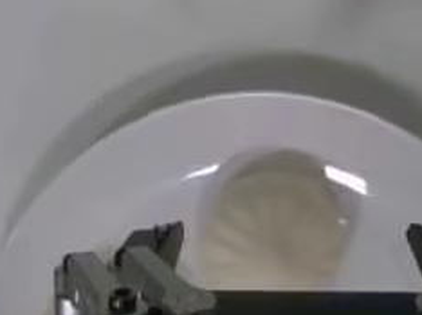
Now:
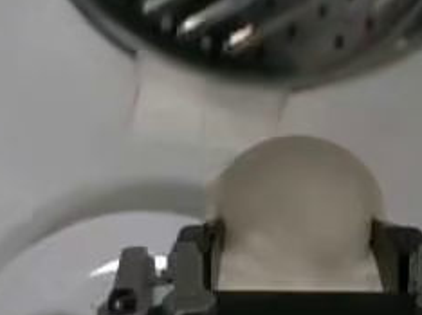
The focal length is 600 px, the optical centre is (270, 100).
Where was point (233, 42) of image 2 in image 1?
out of view
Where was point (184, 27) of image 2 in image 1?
out of view
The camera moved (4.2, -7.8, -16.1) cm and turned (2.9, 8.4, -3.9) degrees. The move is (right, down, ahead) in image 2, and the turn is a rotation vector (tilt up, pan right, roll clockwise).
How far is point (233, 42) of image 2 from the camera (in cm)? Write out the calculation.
Same point in image 1: out of view, so can't triangulate
Depth by eye ≈ 38.0 cm
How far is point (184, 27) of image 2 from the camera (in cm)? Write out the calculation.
Same point in image 1: out of view, so can't triangulate
Depth by eye ≈ 37.3 cm
